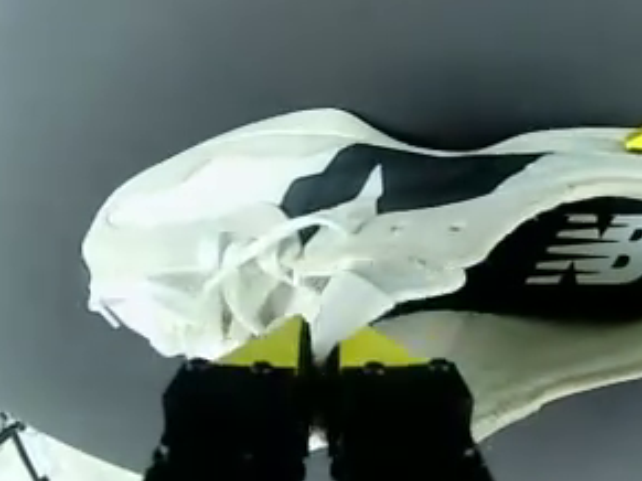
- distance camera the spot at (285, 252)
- It's roughly 15.0 centimetres from the lens.
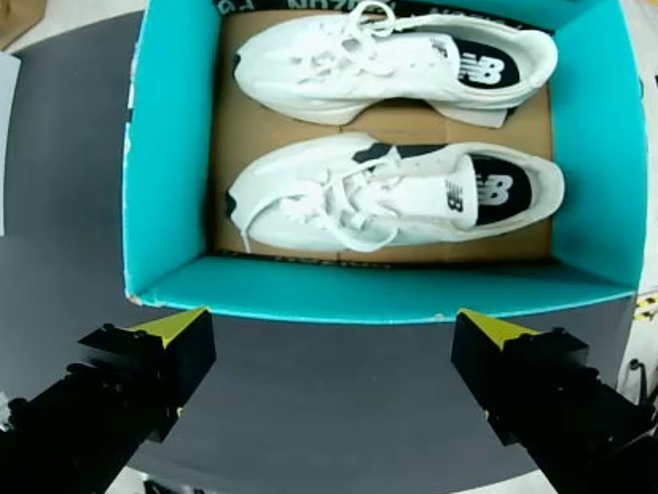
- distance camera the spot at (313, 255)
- It's roughly 34.0 centimetres from the lens.
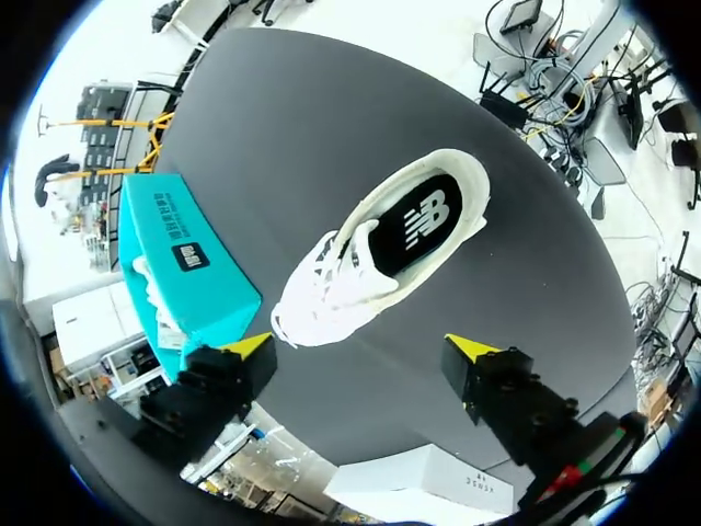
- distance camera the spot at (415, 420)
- It's roughly 29.6 centimetres from the lens.
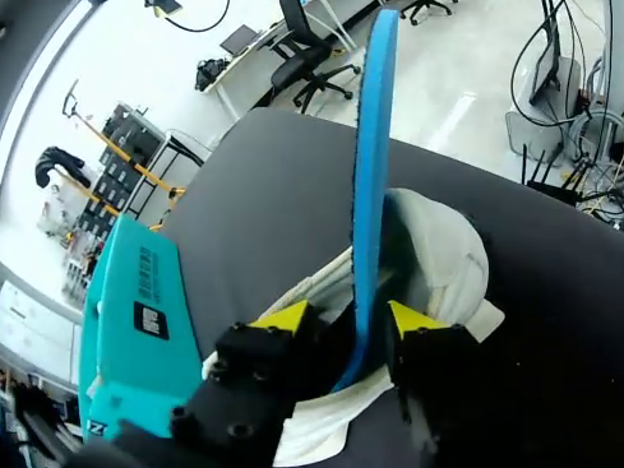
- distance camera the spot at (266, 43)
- It's roughly 207.3 centimetres from the lens.
